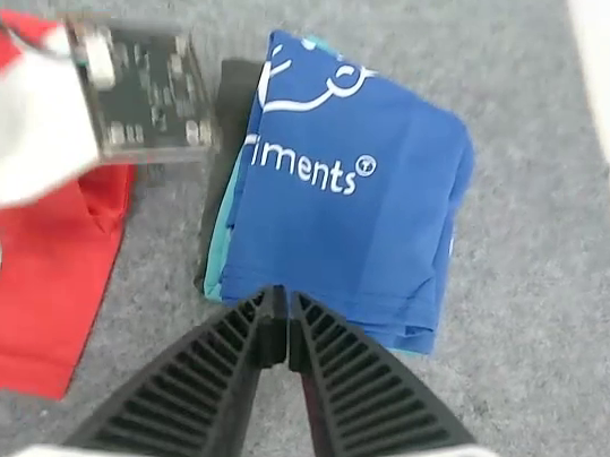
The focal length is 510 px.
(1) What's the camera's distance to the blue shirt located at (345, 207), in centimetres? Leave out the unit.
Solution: 29.9
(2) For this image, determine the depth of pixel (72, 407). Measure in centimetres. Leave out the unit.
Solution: 27.6
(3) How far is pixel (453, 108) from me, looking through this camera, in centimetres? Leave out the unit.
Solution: 42.9
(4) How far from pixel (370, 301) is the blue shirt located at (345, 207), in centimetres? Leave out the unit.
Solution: 5.7
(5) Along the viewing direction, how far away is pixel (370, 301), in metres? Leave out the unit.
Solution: 0.299
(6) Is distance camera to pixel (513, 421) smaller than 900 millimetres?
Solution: Yes
